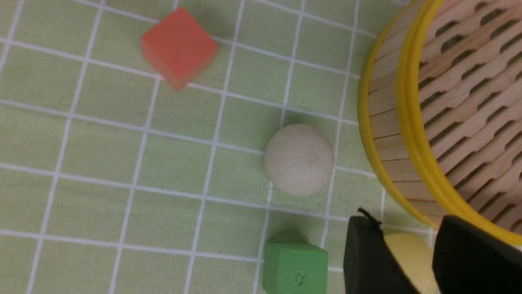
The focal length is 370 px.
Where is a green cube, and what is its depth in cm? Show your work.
Location: (296, 260)
Endpoints: (264, 267), (327, 269)
Span in pixels = √((327 - 264)² + (269 - 267)²) = 63 px
Actual span ≈ 4.5 cm
Depth = focal length × actual span / span in pixels = 370 × 4.5 / 63 = 26.4 cm
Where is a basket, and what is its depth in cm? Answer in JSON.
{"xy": [441, 85], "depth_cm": 30.2}
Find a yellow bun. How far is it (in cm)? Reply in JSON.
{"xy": [412, 252], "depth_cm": 27.8}
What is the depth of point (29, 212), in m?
0.241
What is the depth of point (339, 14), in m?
0.320
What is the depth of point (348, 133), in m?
0.309
